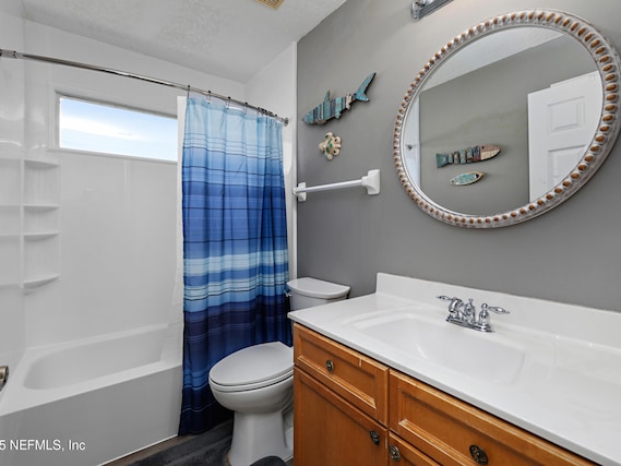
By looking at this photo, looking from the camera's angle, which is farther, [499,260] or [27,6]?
[27,6]

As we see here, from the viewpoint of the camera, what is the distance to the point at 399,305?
1.29m

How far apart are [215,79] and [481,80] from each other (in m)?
2.19

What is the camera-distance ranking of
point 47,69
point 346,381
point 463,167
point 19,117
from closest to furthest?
1. point 346,381
2. point 463,167
3. point 19,117
4. point 47,69

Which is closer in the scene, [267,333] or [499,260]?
[499,260]

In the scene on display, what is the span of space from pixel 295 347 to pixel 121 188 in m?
1.84

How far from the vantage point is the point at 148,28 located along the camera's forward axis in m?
1.91

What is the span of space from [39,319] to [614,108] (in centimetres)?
298

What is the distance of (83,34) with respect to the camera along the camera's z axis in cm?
199

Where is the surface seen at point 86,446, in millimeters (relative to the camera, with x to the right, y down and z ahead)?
(-1080, 1035, 1423)

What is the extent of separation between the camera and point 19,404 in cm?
131

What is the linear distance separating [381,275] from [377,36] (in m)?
1.22

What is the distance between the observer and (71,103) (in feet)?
6.75

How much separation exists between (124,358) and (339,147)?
214 cm

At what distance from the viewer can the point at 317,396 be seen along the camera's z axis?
1.05m

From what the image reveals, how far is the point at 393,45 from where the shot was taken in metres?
1.40

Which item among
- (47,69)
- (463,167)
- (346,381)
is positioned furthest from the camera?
(47,69)

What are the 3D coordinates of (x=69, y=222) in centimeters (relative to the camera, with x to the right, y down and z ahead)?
(-163, -7, 200)

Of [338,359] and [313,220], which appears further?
[313,220]

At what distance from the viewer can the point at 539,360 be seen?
2.54ft

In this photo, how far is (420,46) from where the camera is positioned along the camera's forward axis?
129cm

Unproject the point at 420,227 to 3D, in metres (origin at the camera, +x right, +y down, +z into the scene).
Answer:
(0.50, -0.02, 1.30)

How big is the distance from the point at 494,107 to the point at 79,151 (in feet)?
8.01
